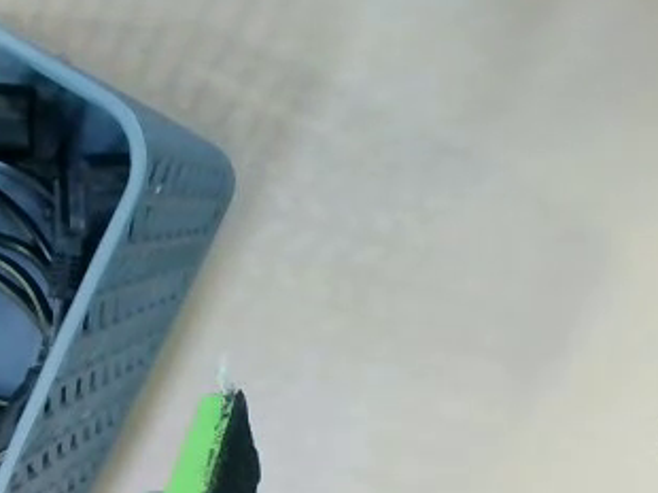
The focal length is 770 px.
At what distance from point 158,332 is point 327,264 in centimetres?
8.2

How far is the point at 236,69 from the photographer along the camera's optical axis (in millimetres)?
345

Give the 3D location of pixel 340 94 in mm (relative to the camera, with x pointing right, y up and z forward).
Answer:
(6, 67, 338)

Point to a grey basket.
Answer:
[143, 160]

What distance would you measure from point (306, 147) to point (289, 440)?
13.6 cm

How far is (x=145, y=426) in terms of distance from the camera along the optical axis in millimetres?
365

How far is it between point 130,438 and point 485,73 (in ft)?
0.79

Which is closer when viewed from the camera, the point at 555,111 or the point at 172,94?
the point at 555,111

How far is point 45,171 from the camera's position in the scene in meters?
0.34

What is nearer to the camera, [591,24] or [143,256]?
[143,256]

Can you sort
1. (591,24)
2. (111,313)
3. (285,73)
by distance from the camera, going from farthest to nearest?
(285,73) > (591,24) > (111,313)

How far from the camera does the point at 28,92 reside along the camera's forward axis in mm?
329

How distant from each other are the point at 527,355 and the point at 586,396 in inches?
1.32

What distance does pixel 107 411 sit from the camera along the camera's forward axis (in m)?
0.32

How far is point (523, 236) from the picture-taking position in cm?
32.8

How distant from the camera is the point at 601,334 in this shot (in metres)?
0.33

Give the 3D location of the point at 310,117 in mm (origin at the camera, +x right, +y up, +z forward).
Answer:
(-8, 57, 341)

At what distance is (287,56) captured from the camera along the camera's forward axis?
340 millimetres
